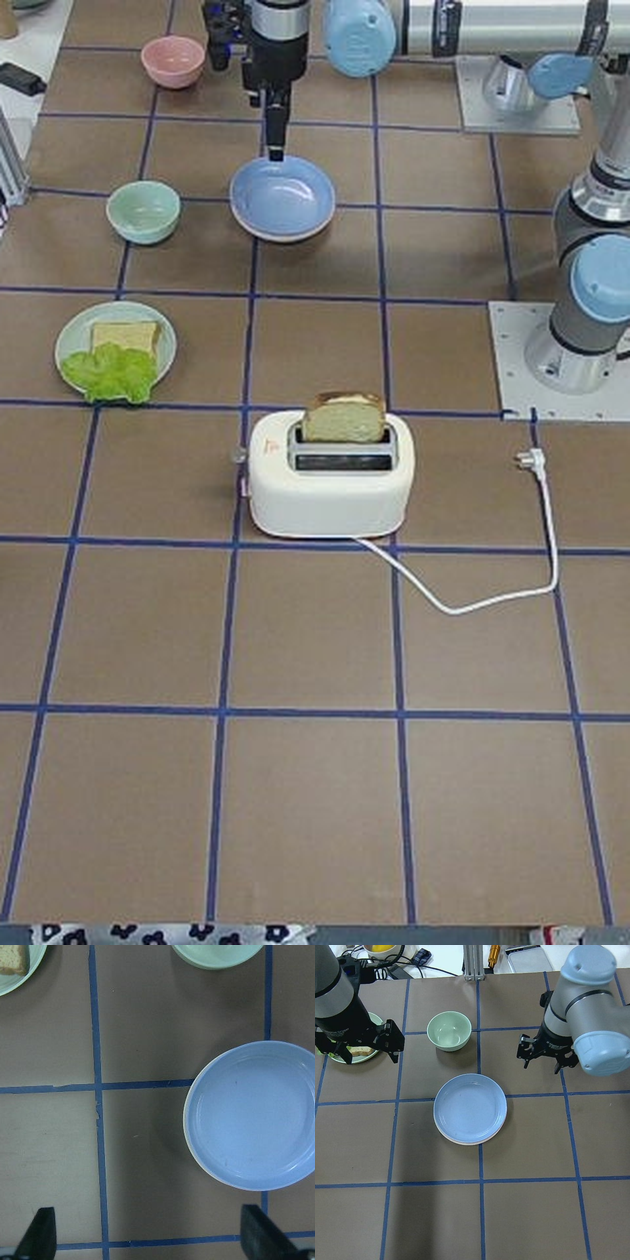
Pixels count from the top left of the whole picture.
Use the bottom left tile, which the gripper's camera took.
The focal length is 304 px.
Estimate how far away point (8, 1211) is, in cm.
45.7
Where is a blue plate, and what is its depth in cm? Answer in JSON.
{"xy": [258, 1116], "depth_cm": 43.7}
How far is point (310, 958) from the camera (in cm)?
42.1
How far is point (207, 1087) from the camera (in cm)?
42.4
